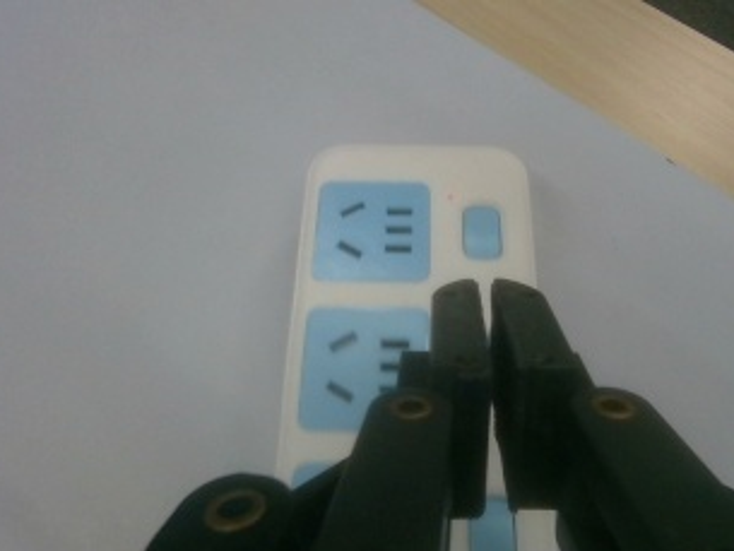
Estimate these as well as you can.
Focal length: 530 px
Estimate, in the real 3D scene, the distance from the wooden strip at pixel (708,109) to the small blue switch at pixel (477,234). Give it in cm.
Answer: about 16.5 centimetres
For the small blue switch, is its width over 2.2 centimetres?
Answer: no
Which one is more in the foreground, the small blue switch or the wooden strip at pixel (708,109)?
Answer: the small blue switch
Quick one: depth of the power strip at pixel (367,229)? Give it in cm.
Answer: about 15.9 centimetres
